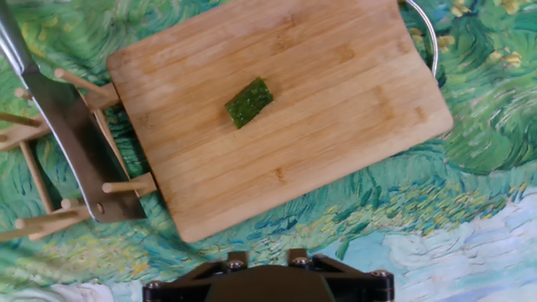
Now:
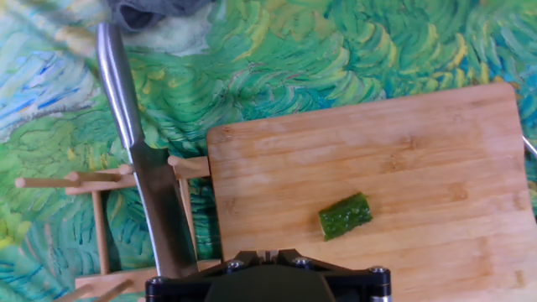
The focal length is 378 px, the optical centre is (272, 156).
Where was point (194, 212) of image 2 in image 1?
[115, 138]
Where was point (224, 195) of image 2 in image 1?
[136, 112]
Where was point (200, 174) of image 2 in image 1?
[110, 99]
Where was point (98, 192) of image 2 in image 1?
[25, 142]
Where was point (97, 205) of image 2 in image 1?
[28, 154]
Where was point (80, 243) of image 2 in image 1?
[24, 194]
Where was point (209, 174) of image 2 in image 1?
[118, 98]
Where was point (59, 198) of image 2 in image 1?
out of view
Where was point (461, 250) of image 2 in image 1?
[360, 103]
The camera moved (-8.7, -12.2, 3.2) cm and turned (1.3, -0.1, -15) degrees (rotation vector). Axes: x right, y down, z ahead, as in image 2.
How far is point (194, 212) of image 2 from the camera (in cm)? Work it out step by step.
In image 1: (115, 138)
Lens distortion: small
Without the rotation = (115, 138) rotated by (-1.3, 0.1, 15) degrees = (125, 107)
Shift in y = 107 - 212 = -105 px
Pixels from centre = 107 - 156 = -49 px
Depth = (focal length * move down - pixels from centre * move ahead) / shift = (378 * (-12.2) - (-49) * 3.2) / (-105) = (-4611.6 - (-156.8)) / (-105) = -4454.8 / (-105) = 42.4 cm
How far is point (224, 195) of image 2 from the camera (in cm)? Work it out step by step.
In image 1: (136, 112)
Lens distortion: small
Without the rotation = (136, 112) rotated by (-1.3, 0.1, 15) degrees = (152, 87)
Shift in y = 87 - 195 = -108 px
Pixels from centre = 87 - 156 = -69 px
Depth = (focal length * move down - pixels from centre * move ahead) / shift = (378 * (-12.2) - (-69) * 3.2) / (-108) = (-4611.6 - (-220.8)) / (-108) = -4390.8 / (-108) = 40.7 cm
